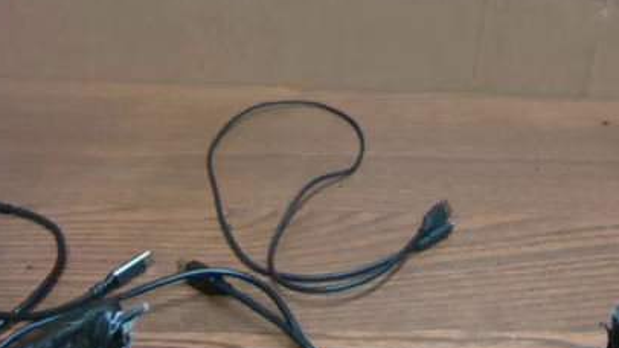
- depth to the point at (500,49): 0.58 metres
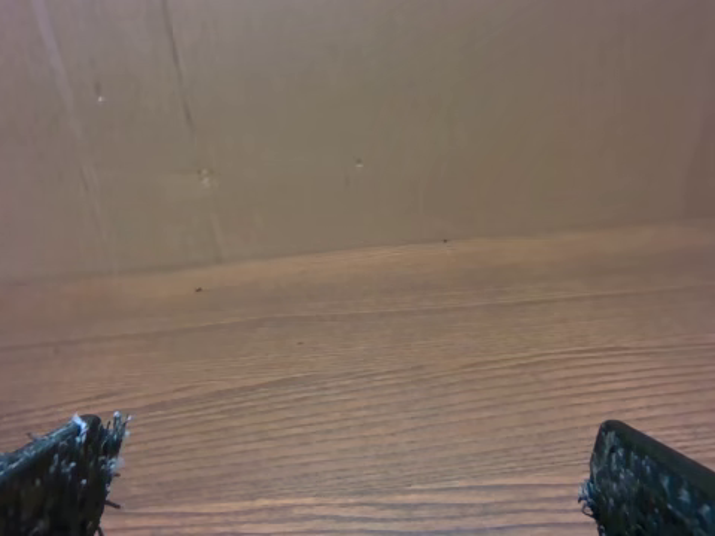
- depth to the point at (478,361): 0.40 metres
